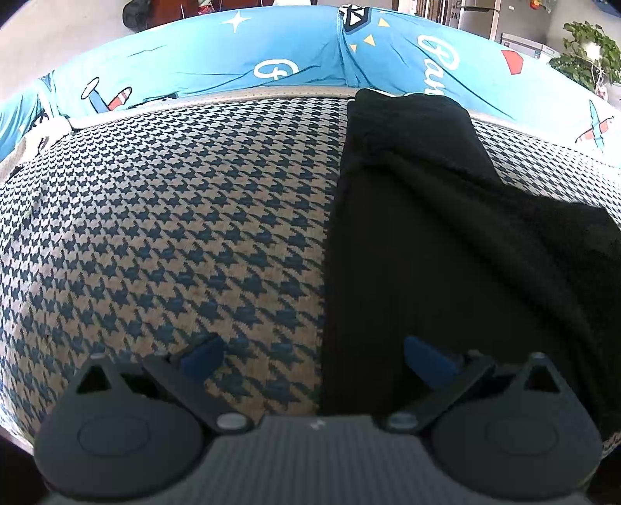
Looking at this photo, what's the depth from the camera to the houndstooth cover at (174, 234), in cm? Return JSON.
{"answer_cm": 21.5}
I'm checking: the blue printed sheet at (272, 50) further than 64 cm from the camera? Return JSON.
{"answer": false}
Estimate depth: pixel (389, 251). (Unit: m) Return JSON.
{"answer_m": 0.198}
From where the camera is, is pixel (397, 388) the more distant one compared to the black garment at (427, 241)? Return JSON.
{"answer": false}
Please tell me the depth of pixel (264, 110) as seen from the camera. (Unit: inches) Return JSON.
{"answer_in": 14.7}
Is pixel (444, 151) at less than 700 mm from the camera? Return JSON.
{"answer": true}
